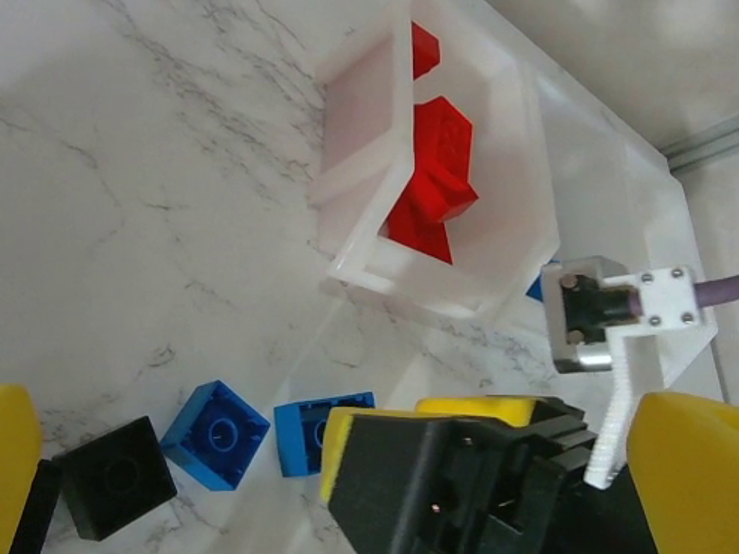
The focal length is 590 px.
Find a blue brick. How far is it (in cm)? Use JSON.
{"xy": [217, 433], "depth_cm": 23.9}
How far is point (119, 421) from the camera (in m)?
0.24
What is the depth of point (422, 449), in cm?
18.8
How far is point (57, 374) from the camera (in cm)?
22.7
